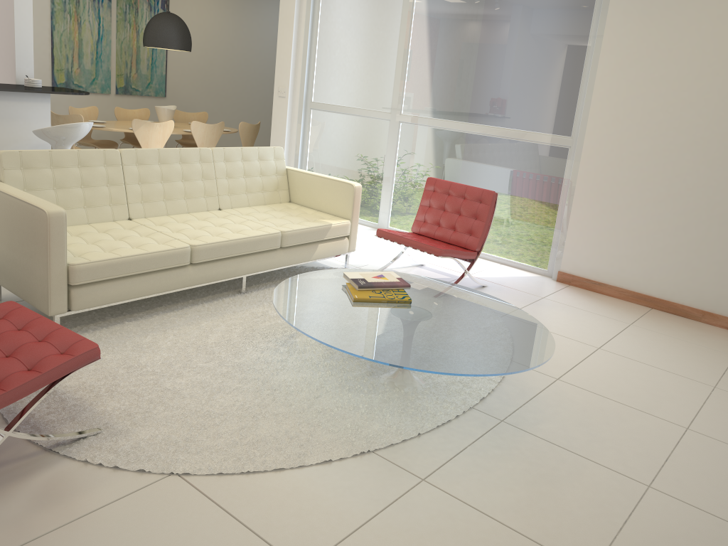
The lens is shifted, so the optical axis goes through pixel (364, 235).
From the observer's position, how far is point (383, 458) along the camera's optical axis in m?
2.70

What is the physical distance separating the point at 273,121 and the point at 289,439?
541cm

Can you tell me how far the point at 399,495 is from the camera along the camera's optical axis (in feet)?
8.05

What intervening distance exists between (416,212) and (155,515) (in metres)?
4.76

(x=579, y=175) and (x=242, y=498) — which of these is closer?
(x=242, y=498)

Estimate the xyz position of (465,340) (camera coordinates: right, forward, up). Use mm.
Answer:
(483, 3002, -501)

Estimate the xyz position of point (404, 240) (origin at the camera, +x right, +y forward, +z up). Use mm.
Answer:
(322, 4954, -38)

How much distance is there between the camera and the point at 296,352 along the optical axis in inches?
142

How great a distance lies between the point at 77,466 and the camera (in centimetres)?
243

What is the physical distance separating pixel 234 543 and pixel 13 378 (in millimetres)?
1032

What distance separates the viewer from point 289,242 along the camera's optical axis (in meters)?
4.66

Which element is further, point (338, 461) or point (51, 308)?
point (51, 308)

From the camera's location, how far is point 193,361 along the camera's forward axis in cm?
336

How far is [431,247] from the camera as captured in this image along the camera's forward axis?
15.7 ft

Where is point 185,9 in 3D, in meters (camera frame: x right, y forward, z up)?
(-2.72, 9.57, 3.44)

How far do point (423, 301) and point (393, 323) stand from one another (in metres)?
0.42

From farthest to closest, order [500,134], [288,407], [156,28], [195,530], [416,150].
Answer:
[156,28], [416,150], [500,134], [288,407], [195,530]

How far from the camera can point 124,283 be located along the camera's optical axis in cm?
367

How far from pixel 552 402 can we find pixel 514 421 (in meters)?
0.36

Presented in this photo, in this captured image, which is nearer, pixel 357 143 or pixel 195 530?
pixel 195 530

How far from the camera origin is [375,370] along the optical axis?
11.5 feet

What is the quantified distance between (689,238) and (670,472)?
8.65 feet

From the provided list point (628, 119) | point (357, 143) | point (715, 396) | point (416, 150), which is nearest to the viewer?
point (715, 396)
